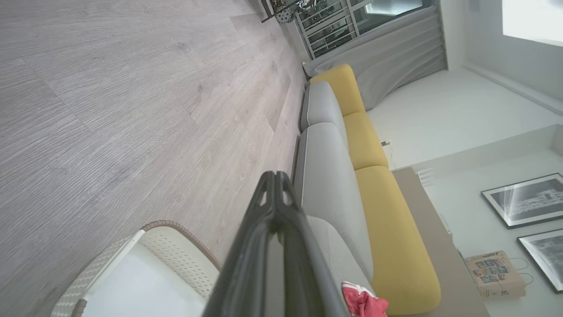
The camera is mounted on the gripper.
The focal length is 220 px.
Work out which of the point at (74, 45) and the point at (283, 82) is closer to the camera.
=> point at (74, 45)
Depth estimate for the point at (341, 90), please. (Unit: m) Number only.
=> 2.85
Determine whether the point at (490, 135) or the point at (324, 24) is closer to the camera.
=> point at (490, 135)
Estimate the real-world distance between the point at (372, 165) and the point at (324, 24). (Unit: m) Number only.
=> 2.51
